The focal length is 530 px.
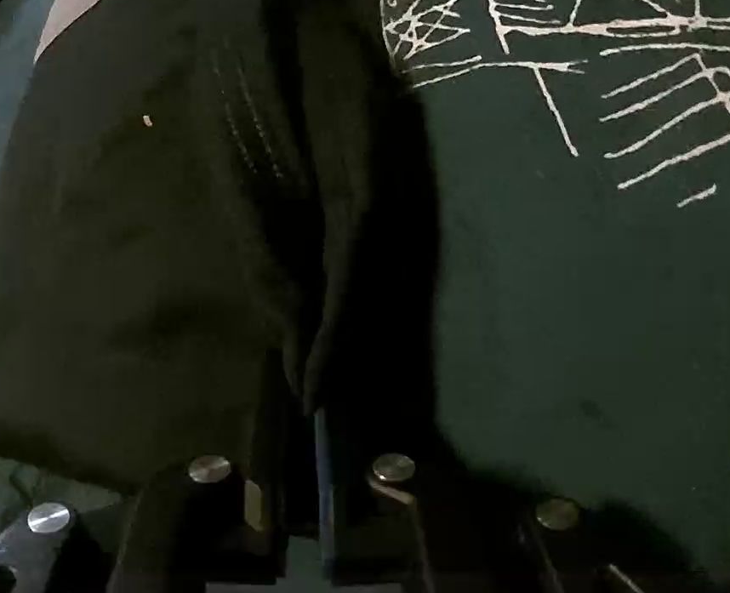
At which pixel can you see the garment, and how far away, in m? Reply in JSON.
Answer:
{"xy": [153, 264], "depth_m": 0.149}

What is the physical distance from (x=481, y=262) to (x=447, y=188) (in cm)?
1.9

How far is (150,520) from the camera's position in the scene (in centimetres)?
6.9

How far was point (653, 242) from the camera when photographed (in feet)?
0.260

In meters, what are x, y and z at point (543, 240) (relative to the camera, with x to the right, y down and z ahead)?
(0.033, -0.010, 0.093)

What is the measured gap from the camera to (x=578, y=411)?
0.083 m

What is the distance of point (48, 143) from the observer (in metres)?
0.191

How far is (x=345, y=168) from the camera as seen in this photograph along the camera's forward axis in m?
0.119

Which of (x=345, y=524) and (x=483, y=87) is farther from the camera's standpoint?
(x=483, y=87)

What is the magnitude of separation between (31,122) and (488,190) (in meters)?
0.221

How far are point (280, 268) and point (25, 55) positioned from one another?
1.644 ft

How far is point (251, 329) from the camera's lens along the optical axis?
0.126 metres

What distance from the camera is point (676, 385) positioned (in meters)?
0.073

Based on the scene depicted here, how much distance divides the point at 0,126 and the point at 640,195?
539 mm

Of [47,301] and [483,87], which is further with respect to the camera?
[47,301]

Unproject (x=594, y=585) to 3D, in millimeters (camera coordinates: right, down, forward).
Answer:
(33, 41, 61)

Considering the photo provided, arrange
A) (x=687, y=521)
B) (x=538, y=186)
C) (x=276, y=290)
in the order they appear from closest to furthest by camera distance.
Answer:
(x=687, y=521), (x=538, y=186), (x=276, y=290)

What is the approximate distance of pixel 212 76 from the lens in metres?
0.143
